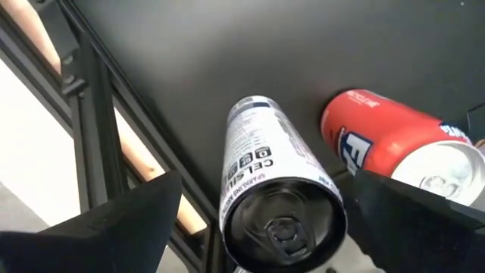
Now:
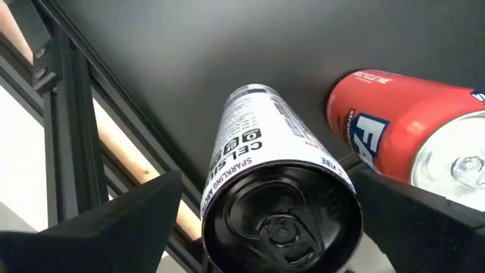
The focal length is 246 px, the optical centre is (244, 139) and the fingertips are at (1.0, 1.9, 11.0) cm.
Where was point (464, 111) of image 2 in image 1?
[433, 140]
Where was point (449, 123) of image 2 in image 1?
[421, 148]
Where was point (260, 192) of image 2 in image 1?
[269, 200]
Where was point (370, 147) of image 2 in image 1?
[357, 161]
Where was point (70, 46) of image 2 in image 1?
[93, 53]
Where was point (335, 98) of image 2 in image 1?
[329, 113]
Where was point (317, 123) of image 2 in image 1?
[311, 134]
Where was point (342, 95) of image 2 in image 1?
[336, 113]
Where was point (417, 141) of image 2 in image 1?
[395, 160]
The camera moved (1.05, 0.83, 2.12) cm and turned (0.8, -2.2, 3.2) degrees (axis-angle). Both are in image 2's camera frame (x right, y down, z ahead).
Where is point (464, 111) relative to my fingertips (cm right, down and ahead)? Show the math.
Match in image 1: (433, 140)
Lens distortion: small
With the camera's turn undone = (433, 140) rotated by (-0.8, 2.2, -3.2) degrees = (448, 132)
Parallax in y = 132 - 111 = 21 px
Pixels from centre = 132 - 139 = -7 px
Depth = (focal length * move down - pixels from centre * move ahead) / parallax = (246 * 0.83 - (-7) * 2.12) / 21 = (204.18 - (-14.84)) / 21 = 219.02 / 21 = 10.4 cm
Right of the camera = (x - centre x) * depth / focal length = (464 - 244) * 10.4 / 246 = 9.3 cm
Down from the camera = (y - centre y) * depth / focal length = (111 - 139) * 10.4 / 246 = -1.2 cm
From the fingertips = (right, down, depth) - fingertips = (9.3, -1.2, 10.4) - (1.0, 1.9, 11.0) = (8.3, -3.1, -0.6) cm
Between the fingers? no
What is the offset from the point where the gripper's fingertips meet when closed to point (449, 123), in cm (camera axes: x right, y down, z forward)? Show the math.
Match in image 1: (421, 148)
Lens distortion: small
With the camera's turn undone = (421, 148) rotated by (-0.8, 2.2, -3.2) degrees = (436, 141)
Parallax in y = 141 - 123 = 18 px
Pixels from centre = 141 - 139 = 2 px
Depth = (focal length * move down - pixels from centre * move ahead) / parallax = (246 * 0.83 - 2 * 2.12) / 18 = (204.18 - 4.24) / 18 = 199.94 / 18 = 11.1 cm
Right of the camera ≈ 9.4 cm
Down from the camera ≈ -0.7 cm
From the fingertips = (right, down, depth) - fingertips = (9.4, -0.7, 11.1) - (1.0, 1.9, 11.0) = (8.4, -2.6, 0.1) cm
Between the fingers? no
